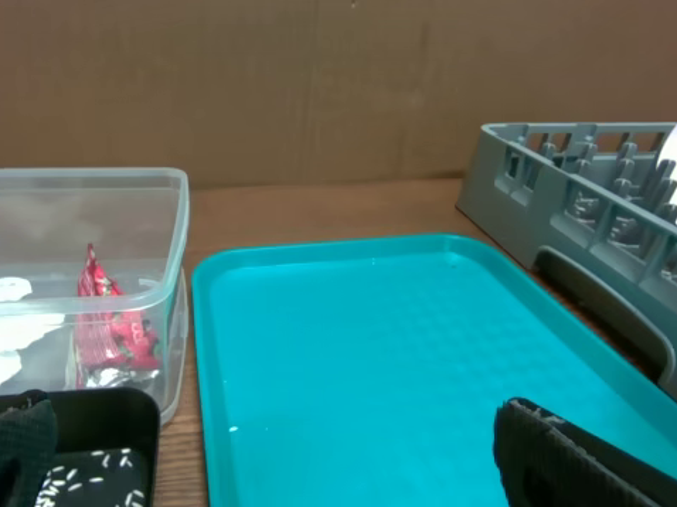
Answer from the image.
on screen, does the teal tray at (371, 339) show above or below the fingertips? above
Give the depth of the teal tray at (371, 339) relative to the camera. ~36.1 centimeters
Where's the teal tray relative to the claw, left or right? right
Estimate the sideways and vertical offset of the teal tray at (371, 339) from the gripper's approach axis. 7.4 centimeters to the right / 14.7 centimeters down
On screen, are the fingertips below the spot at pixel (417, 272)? yes
